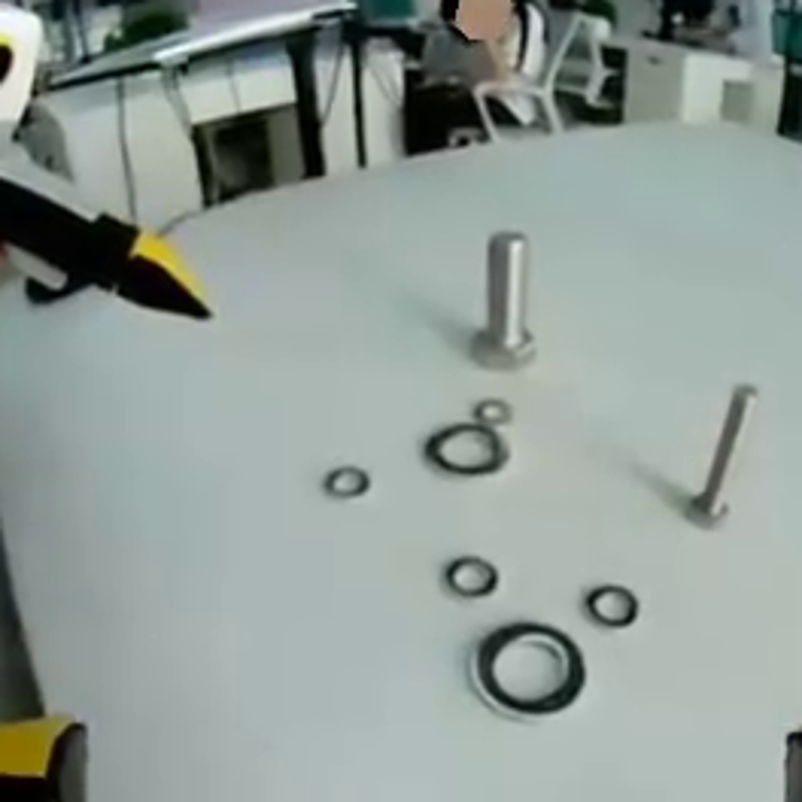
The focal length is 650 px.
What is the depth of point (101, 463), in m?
0.274
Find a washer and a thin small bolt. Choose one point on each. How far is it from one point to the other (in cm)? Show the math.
Washer: at (527, 633), depth ≈ 19.7 cm
Thin small bolt: at (499, 344), depth ≈ 31.5 cm
Gap across the image ≈ 11.2 cm
Depth gap = 31.5 − 19.7 = 11.8 cm
Distance = √(gap across the image² + depth gap²) = √(11.2² + 11.8²) = 16.3 cm
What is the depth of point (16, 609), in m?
0.219
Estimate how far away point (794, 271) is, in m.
0.420
